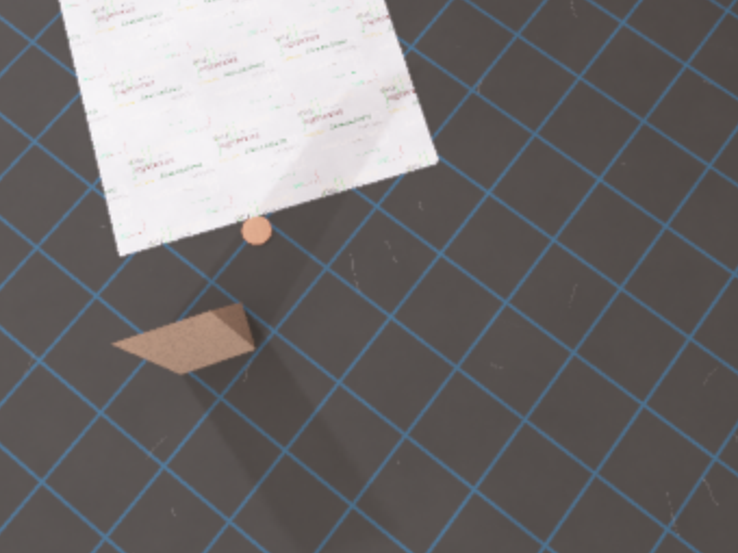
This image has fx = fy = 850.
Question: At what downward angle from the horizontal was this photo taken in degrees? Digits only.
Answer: 77

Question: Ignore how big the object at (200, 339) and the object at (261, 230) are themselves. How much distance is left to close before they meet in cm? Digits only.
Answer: 3.7

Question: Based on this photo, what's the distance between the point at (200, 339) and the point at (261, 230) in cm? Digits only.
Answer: 11.0

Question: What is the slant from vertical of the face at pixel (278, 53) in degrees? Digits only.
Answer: 90

